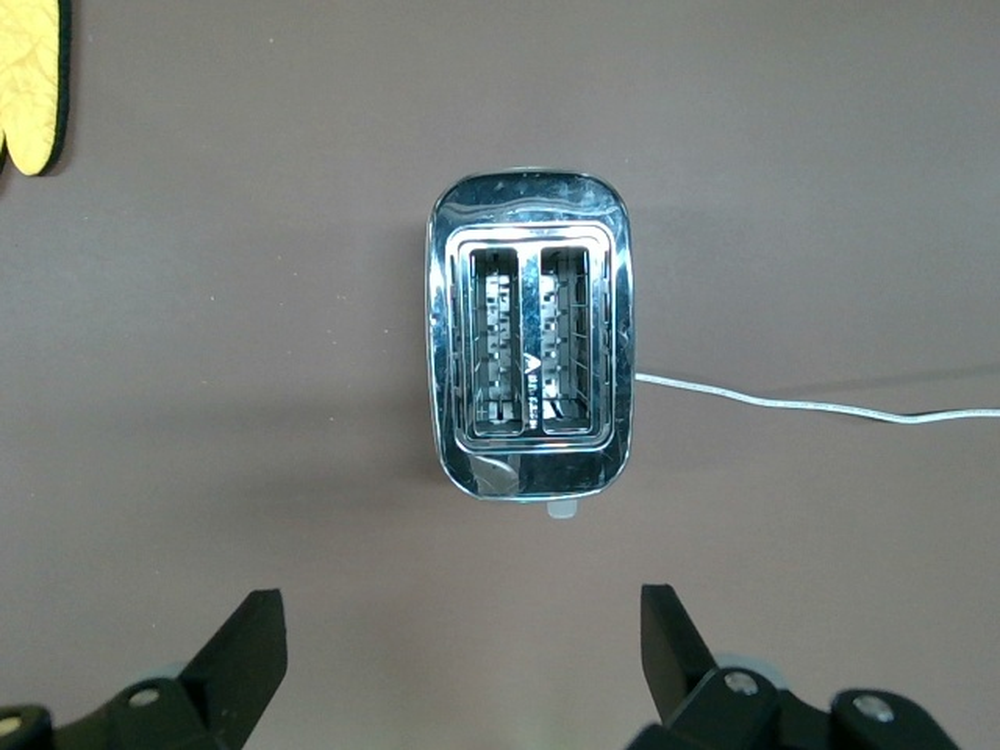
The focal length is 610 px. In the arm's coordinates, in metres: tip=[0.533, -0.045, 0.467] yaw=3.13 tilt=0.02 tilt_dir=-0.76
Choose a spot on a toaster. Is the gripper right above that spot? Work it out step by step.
Toaster: pixel (533, 358)
Spot straight below the gripper: (490, 414)
Error right in the picture: about 0.034 m
Error up in the picture: about 0.042 m
Picture right, in the arm's axes = (cos(yaw), sin(yaw)) = (cos(3.13), sin(3.13)) = (-1.000, 0.012)
Picture up, in the arm's axes = (-sin(yaw), cos(yaw)) = (-0.012, -1.000)
Move = error right * picture right + error up * picture up = 0.034 * (-1.000, 0.012) + 0.042 * (-0.012, -1.000) = (-0.035, -0.042) m
Goal = tip + move = (0.533, -0.045) + (-0.035, -0.042) = (0.498, -0.087) m
Length of the move = sqrt((-0.035)^2 + (-0.042)^2) = 0.055 m
Lined up (within 0.02 m)? 0.055 >= 0.02, so no
